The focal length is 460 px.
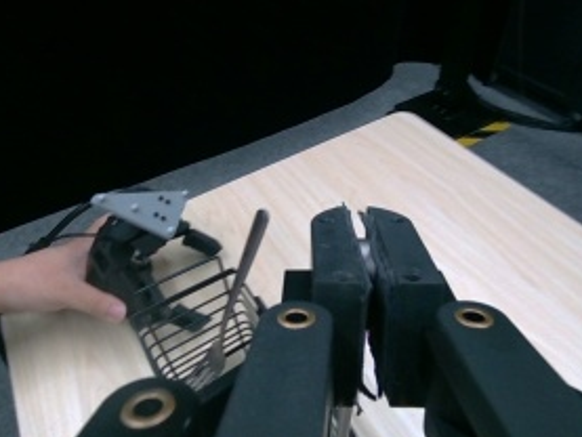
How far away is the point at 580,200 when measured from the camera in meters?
1.37

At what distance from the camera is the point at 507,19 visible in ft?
4.99

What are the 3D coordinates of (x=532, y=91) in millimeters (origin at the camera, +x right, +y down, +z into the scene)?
(912, -480, 1661)

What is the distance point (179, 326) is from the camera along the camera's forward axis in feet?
1.47

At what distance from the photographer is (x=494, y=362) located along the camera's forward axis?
0.06 metres

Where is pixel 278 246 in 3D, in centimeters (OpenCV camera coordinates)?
(-1.4, 3.3, 53.2)

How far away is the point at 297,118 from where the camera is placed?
152.6 cm

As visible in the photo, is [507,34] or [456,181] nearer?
[456,181]

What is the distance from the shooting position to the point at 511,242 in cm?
50.5

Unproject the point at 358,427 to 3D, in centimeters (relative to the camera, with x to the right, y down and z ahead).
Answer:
(5.7, 17.5, 38.1)

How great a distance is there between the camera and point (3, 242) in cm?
133.6

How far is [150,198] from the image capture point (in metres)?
0.41

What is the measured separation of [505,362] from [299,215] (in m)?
0.51

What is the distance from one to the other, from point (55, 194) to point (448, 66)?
132.6cm

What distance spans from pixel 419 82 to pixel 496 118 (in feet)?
1.08

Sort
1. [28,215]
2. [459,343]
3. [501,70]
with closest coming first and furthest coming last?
1. [459,343]
2. [28,215]
3. [501,70]

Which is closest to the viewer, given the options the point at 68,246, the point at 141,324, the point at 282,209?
the point at 141,324

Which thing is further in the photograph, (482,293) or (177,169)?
(177,169)

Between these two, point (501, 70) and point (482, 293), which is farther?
point (501, 70)

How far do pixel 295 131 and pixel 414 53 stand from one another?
0.57 metres

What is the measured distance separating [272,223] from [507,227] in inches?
10.98

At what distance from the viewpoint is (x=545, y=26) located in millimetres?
1490

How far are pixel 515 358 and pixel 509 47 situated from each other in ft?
6.02
